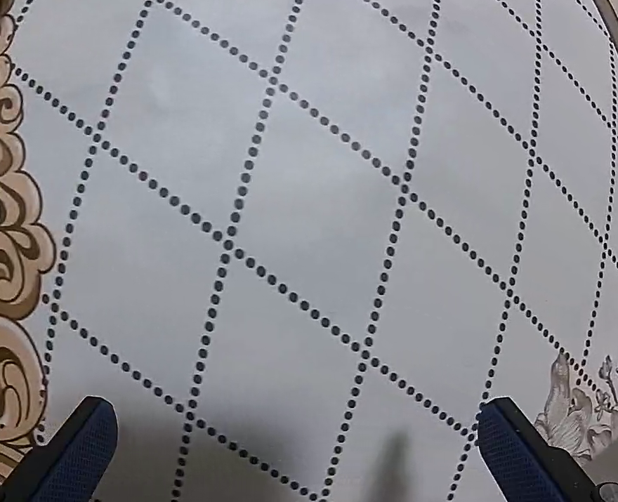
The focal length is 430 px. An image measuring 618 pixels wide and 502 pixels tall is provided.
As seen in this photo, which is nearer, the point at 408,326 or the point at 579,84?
the point at 408,326

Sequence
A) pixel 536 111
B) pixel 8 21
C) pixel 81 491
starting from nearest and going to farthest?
pixel 81 491
pixel 8 21
pixel 536 111

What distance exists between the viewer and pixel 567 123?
17.5cm

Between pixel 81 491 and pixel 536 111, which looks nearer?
pixel 81 491

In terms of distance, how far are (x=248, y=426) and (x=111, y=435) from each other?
57 mm

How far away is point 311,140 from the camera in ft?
0.50

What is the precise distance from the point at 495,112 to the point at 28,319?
203 mm

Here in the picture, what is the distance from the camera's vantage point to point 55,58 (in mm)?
136

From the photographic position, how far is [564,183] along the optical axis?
17.3 centimetres

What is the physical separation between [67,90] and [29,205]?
0.149 ft

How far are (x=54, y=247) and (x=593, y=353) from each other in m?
0.24

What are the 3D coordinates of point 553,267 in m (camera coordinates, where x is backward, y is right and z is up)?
(-0.170, 0.108, -0.006)

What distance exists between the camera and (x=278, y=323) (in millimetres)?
149

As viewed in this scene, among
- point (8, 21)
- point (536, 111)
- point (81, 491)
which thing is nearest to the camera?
point (81, 491)

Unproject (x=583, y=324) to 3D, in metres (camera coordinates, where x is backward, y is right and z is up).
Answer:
(-0.173, 0.130, -0.032)

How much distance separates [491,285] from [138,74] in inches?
6.24

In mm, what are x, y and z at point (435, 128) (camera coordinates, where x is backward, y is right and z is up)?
(-161, 50, 48)

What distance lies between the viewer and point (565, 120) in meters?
0.17

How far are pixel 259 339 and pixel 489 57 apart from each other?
0.15 m

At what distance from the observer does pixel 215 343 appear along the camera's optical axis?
14.5 cm

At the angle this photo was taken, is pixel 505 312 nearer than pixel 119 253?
No

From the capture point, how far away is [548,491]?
68 mm

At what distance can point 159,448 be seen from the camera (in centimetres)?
14.0
